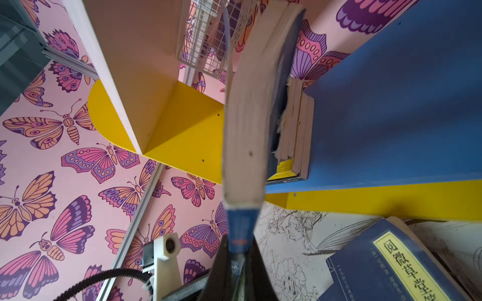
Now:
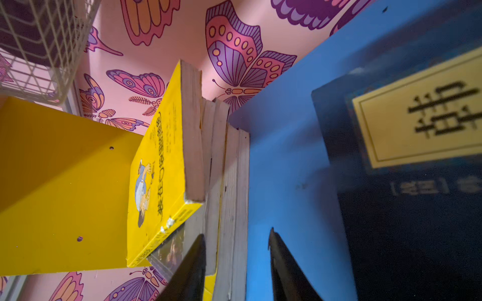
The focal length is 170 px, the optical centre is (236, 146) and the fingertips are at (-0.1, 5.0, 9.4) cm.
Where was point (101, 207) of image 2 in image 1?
[212, 147]
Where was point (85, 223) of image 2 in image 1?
[205, 153]
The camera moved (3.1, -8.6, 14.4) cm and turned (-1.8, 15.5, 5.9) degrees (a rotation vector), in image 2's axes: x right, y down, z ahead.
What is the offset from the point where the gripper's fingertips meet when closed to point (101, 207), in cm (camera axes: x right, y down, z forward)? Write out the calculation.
Same point in image 1: (212, 147)
Lens distortion: small
With the camera's turn undone = (212, 147) rotated by (1.8, -15.5, -5.9) degrees = (162, 147)
Shift in x = 162 - 101 = 61 px
Pixels from centre = 162 - 236 = -74 px
Depth = (focal length * move right - pixels from centre * move ahead) / shift = (170 * 3.1 - (-74) * 14.4) / 61 = (527 - (-1065.6)) / 61 = 1592.6 / 61 = 26.1 cm
Right of the camera ≈ -20.7 cm
Down from the camera ≈ 8.8 cm
Offset = (right, down, depth) - fingertips = (-20.7, 8.8, 26.1) - (-0.1, 5.0, 9.4) = (-20.6, 3.8, 16.7) cm
Between the fingers? no
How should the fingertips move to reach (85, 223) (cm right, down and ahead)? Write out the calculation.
Same point in image 1: (205, 153)
Lens distortion: small
With the camera's turn undone = (205, 153) rotated by (1.8, -15.5, -5.9) degrees = (155, 154)
Shift in x = 155 - 85 = 70 px
Pixels from centre = 155 - 236 = -81 px
Depth = (focal length * move right - pixels from centre * move ahead) / shift = (170 * 3.1 - (-81) * 14.4) / 70 = (527 - (-1166.4)) / 70 = 1693.4 / 70 = 24.2 cm
Right of the camera ≈ -21.5 cm
Down from the camera ≈ 10.4 cm
Offset = (right, down, depth) - fingertips = (-21.5, 10.4, 24.2) - (-0.1, 5.0, 9.4) = (-21.4, 5.4, 14.8) cm
Between the fingers? no
